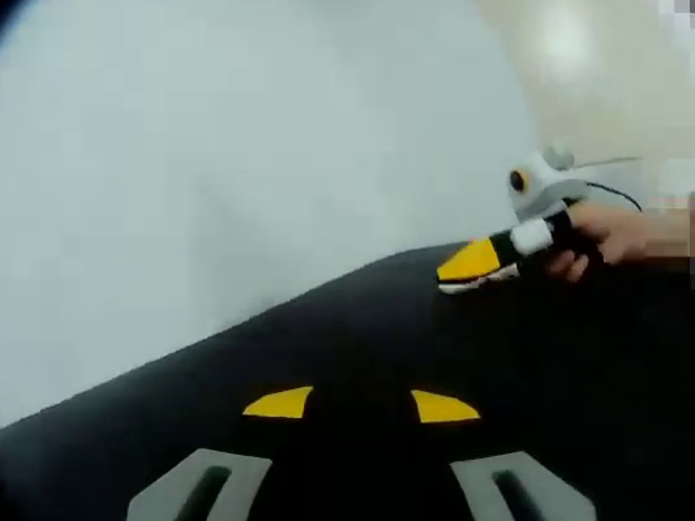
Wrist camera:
Q: What's the camera's distance to the point at 244,149 in m? Leave out the unit.
A: 0.538
Q: please estimate depth for the point at 348,276
Measure in m. Leave out the unit.
A: 0.669
Q: whats closer to the camera the point at 210,341 or the point at 569,215
A: point at 569,215
